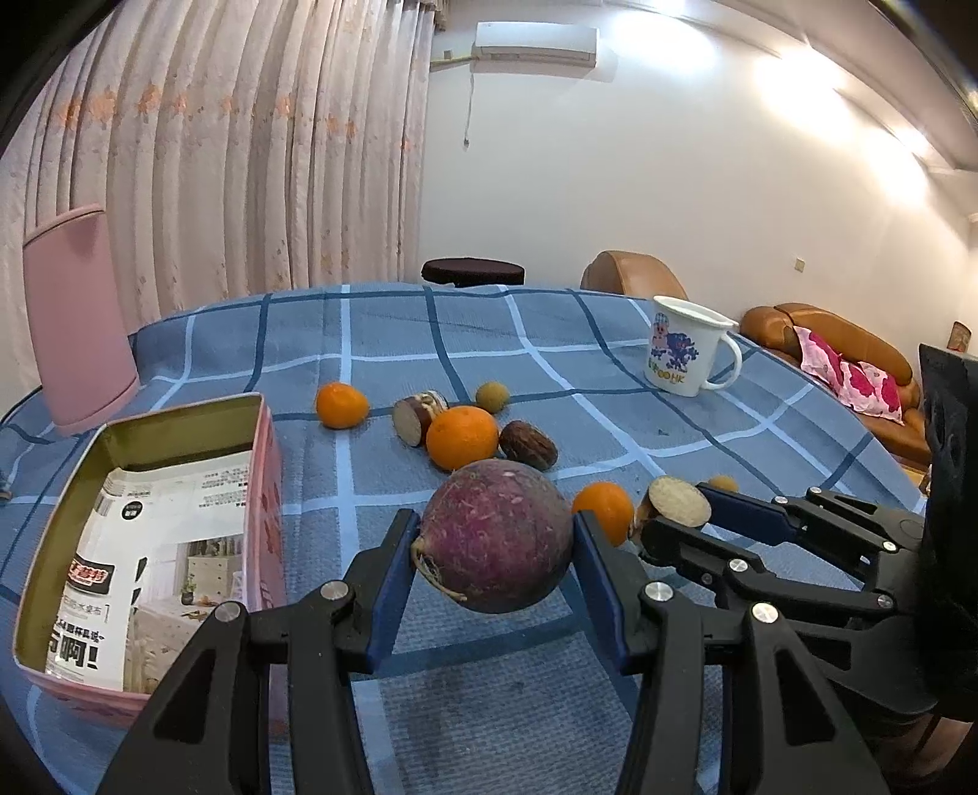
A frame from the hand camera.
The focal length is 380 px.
Were both items moved onto the same ray from the camera without changing their distances, which would be the occluder, the purple fruit at pixel column 494, row 542 or the orange at pixel column 463, row 434? The purple fruit
Using a heat-style depth colormap where near is light and far is dark, would the orange at pixel column 463, row 434 or the purple fruit at pixel column 494, row 542 be the lighter patch? Answer the orange at pixel column 463, row 434 or the purple fruit at pixel column 494, row 542. The purple fruit
